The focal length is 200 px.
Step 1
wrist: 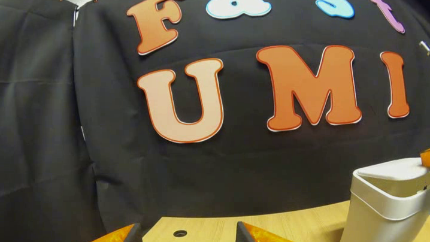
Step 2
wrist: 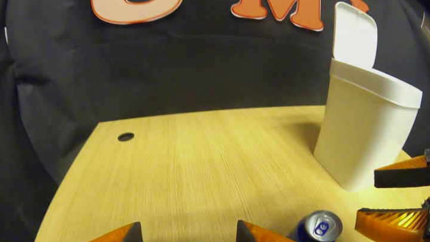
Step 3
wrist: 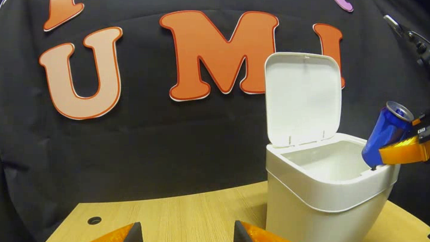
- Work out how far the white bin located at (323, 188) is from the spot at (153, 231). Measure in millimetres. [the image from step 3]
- 505 mm
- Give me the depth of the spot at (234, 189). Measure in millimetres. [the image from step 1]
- 674 mm
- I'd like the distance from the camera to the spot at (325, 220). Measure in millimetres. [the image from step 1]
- 513 mm
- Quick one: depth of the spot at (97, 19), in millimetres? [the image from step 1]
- 707 mm
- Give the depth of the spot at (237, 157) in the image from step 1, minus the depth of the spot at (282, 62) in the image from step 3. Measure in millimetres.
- 320 mm
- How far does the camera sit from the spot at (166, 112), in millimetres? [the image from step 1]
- 691 mm
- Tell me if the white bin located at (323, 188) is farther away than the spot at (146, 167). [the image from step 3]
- Nope
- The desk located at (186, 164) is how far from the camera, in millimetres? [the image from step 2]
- 423 mm
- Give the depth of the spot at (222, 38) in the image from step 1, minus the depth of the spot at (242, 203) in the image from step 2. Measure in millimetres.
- 319 mm
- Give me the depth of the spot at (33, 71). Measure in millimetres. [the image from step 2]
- 385 mm
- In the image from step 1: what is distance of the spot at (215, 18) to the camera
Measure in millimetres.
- 636 mm
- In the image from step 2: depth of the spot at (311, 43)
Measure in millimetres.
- 569 mm
